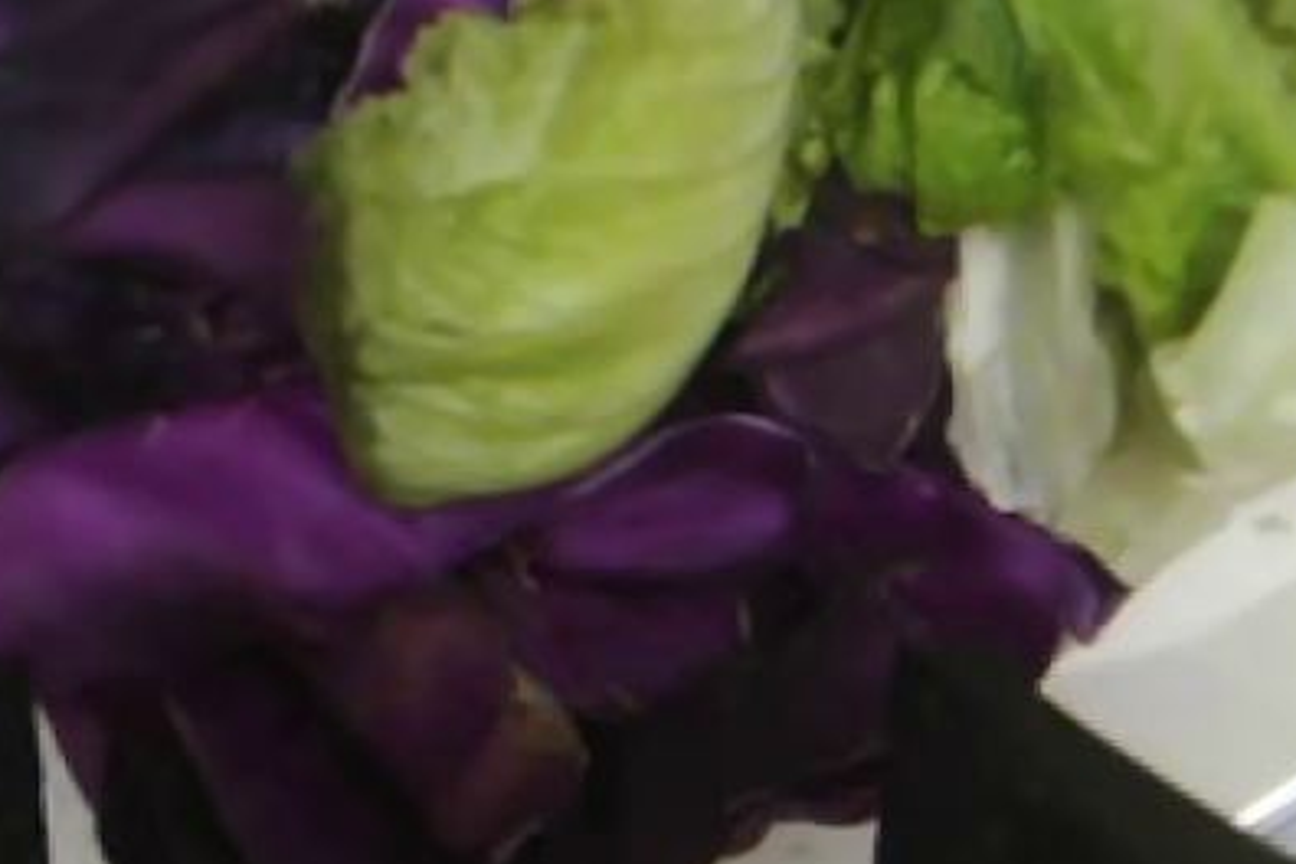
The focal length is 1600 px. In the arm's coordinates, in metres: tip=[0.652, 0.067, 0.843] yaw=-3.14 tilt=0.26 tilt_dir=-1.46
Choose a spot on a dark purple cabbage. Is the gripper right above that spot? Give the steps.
Dark purple cabbage: pixel (220, 567)
Spot straight below the gripper: (466, 723)
Offset right in the image ≈ -0.019 m
Offset up in the image ≈ 0.014 m
Image right, in the arm's axes = (cos(yaw), sin(yaw)) = (cos(-3.14), sin(-3.14)) = (-1.000, -0.002)
Image up, in the arm's axes = (-sin(yaw), cos(yaw)) = (0.002, -1.000)
Move = offset right × image right + offset up × image up = -0.019 × (-1.000, -0.002) + 0.014 × (0.002, -1.000) = (0.019, -0.014) m
Goal = tip + move = (0.652, 0.067) + (0.019, -0.014) = (0.671, 0.053) m
Length of the move = √(0.019² + (-0.014)²) = 0.024 m
Lined up (within 0.02 m)? 0.024 ≥ 0.02, so no
